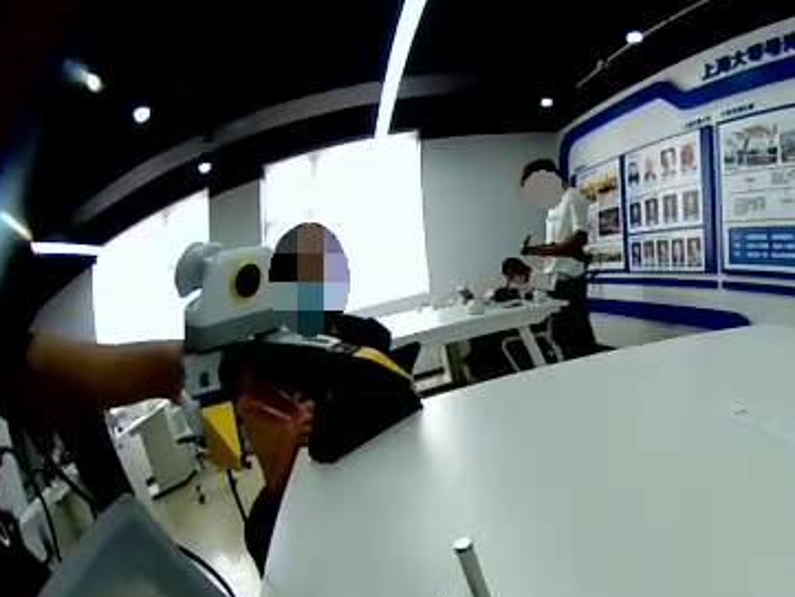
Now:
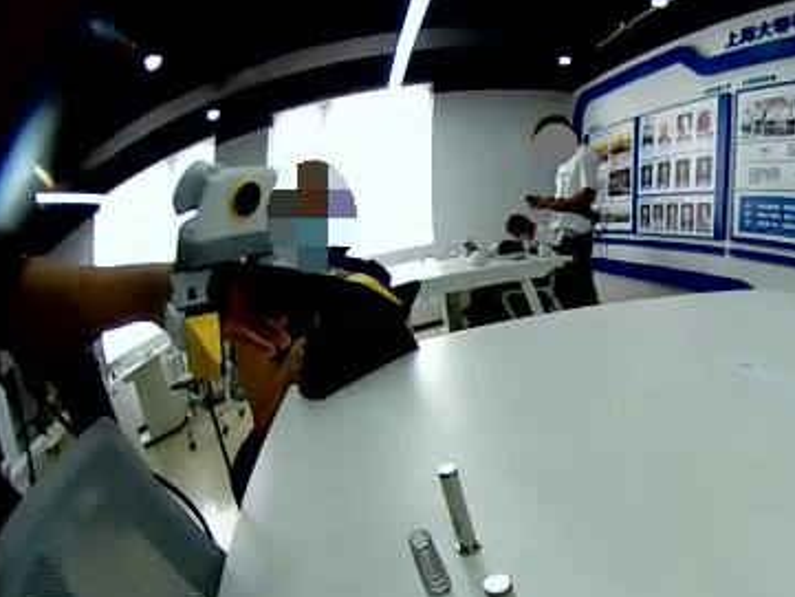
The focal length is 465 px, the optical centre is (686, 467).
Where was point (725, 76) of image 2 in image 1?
[704, 108]
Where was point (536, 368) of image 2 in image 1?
[538, 426]
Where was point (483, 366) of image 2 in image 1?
[488, 425]
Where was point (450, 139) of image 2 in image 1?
[439, 186]
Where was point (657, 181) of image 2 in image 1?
[646, 218]
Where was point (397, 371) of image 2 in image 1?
[405, 432]
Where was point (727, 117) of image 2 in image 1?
[710, 150]
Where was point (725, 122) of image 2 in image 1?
[708, 154]
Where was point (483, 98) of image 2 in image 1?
[469, 143]
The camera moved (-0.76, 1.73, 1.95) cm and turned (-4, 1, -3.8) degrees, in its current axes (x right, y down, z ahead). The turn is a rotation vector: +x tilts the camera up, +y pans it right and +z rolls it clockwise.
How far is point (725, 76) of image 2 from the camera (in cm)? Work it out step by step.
Match in image 1: (704, 108)
Lens distortion: too large to triangulate
Depth ≈ 223.8 cm
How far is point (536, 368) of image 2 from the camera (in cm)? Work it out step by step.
Match in image 1: (538, 426)
Lens distortion: too large to triangulate
Depth ≈ 55.9 cm
